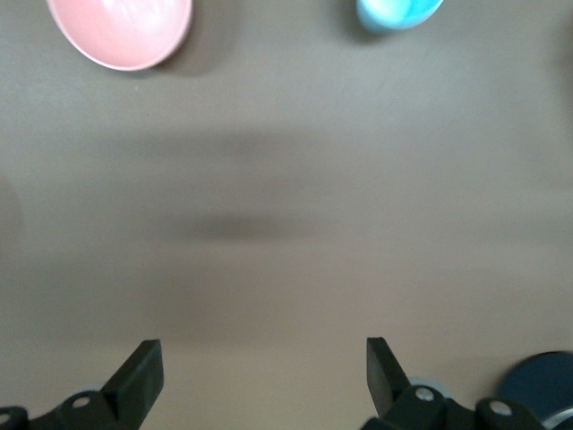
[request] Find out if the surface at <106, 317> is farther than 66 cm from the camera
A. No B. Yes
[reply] A
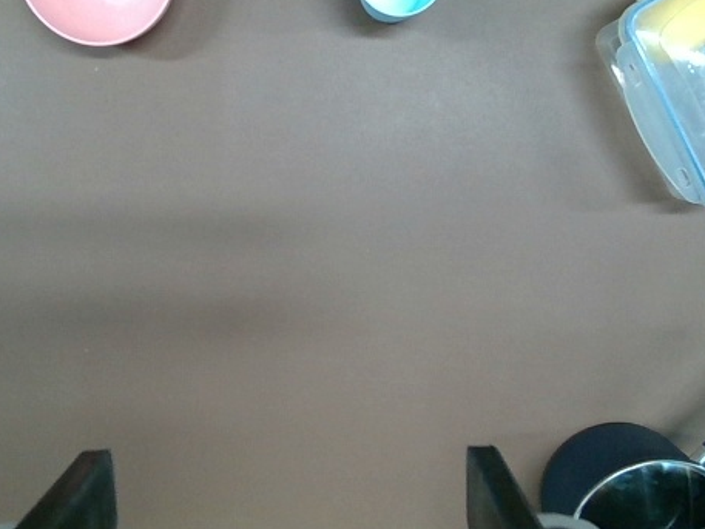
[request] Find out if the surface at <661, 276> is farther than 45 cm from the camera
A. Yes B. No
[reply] A
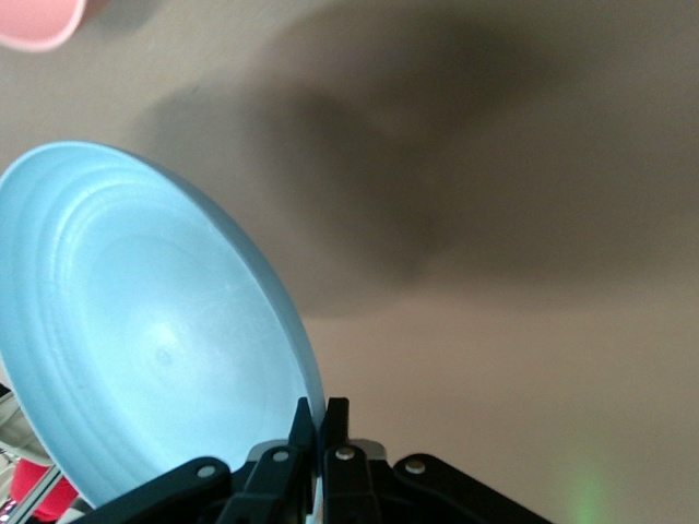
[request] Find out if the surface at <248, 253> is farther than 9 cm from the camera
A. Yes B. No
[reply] A
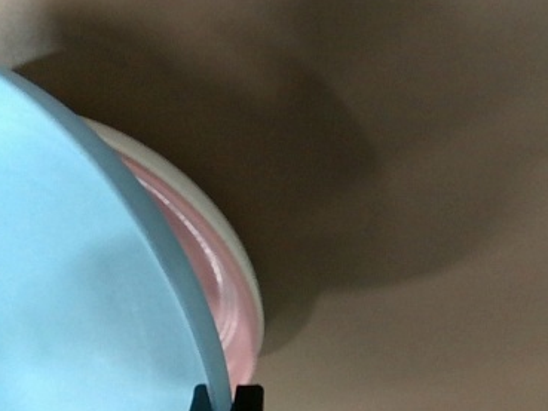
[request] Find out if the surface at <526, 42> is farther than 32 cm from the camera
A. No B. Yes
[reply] A
